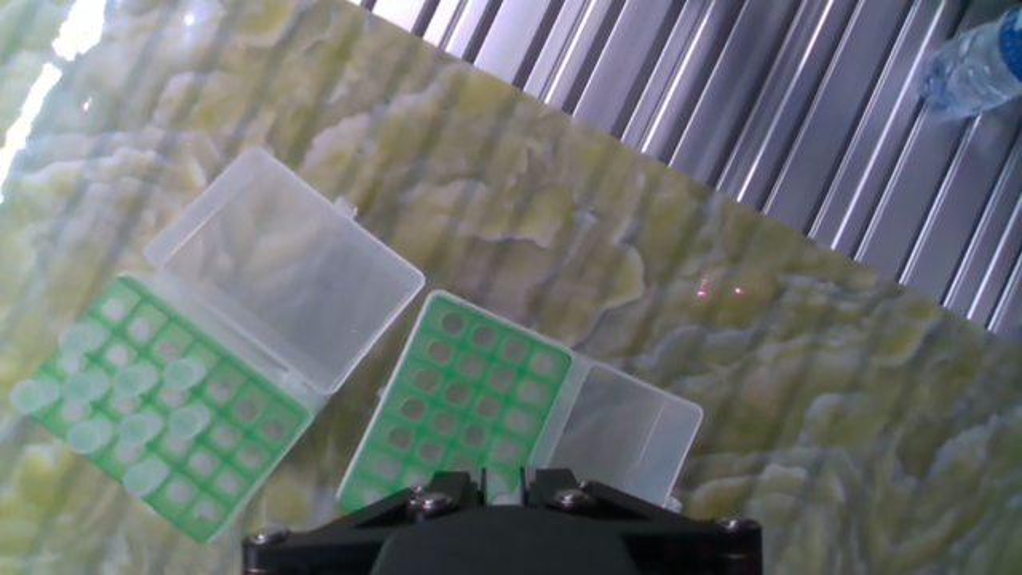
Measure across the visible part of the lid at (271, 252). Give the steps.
Real size ≈ 15.5 cm
Edges: (199, 196), (378, 336)
Apparent size = √((378 - 199)² + (336 - 196)²) = 227 px
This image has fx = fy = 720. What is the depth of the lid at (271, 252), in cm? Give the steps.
Distance = focal length · real size / apparent size = 720 · 15.5 / 227 = 49.2 cm
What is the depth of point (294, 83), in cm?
50.6
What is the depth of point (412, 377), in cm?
38.2
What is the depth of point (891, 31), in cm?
54.4
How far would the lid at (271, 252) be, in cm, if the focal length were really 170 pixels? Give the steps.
Distance = focal length · real size / apparent size = 170 · 15.5 / 227 = 11.6 cm
